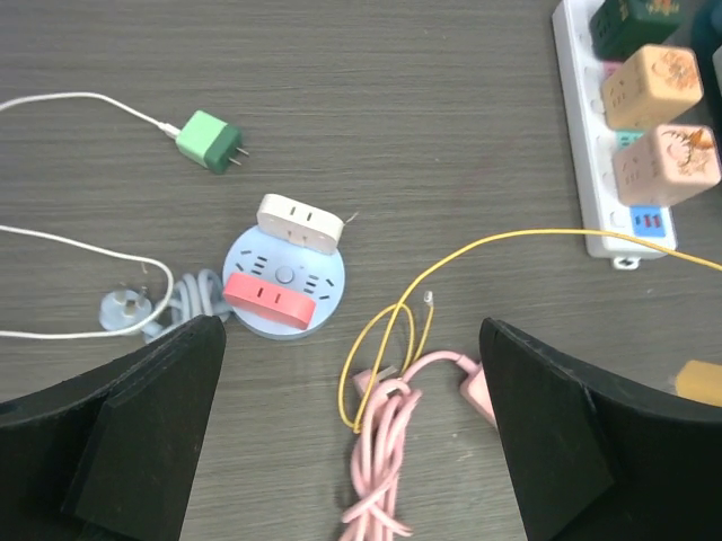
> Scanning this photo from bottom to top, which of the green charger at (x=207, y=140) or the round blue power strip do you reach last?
the green charger
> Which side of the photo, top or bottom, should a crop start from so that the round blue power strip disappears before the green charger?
bottom
